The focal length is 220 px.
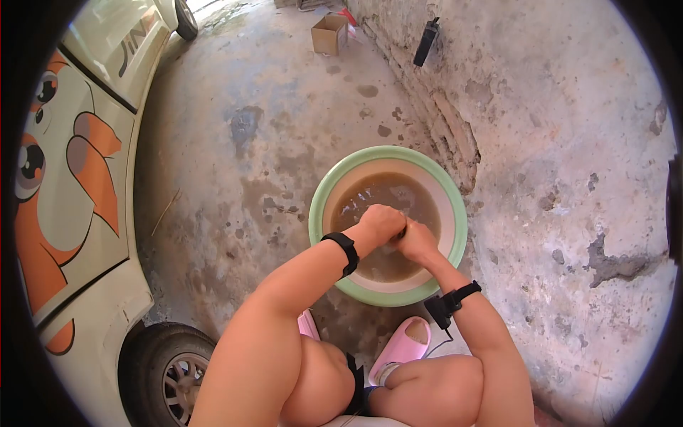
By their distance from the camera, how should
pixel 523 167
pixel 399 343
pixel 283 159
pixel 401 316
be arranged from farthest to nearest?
pixel 283 159 → pixel 401 316 → pixel 399 343 → pixel 523 167

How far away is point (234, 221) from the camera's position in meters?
0.60

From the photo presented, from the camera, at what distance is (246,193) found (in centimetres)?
61.9

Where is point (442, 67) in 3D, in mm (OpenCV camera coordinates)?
(234, -356, 426)

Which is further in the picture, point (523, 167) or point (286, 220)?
point (286, 220)

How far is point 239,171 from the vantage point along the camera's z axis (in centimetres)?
63.0

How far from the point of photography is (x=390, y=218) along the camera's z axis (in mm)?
411

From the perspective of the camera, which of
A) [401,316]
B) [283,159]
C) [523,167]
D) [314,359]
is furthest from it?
[283,159]

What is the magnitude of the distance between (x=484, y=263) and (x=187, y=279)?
93.7 cm

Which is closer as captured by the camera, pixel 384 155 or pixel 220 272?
pixel 384 155

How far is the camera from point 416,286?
0.46 m

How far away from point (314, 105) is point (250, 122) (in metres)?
0.23

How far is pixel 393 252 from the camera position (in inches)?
21.93

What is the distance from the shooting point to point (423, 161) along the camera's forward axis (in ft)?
1.67

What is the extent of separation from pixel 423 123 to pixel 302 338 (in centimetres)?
68.1

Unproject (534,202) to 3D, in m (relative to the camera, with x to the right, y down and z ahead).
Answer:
(0.350, -0.015, 0.306)

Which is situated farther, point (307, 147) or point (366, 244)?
point (307, 147)

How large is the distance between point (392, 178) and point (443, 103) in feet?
0.86

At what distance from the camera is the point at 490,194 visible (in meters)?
0.44

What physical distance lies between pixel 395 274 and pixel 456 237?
0.597ft

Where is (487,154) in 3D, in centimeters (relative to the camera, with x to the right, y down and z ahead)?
(31.0, -12.6, 41.0)

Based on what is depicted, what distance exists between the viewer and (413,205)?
1.835ft

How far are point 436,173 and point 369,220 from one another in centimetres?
24.0
